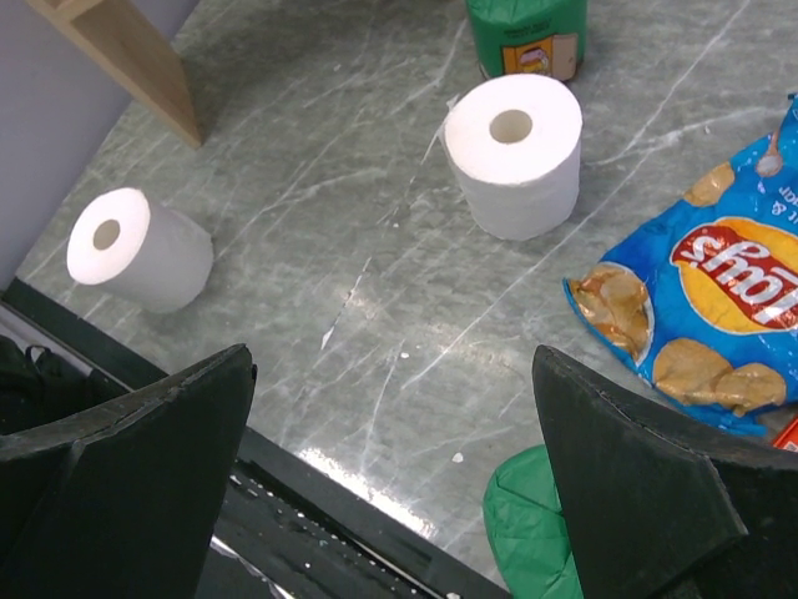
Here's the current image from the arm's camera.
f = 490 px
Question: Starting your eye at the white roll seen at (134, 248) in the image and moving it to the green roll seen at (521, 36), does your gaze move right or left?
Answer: Right.

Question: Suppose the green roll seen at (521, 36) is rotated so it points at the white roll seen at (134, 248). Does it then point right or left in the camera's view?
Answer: Left.

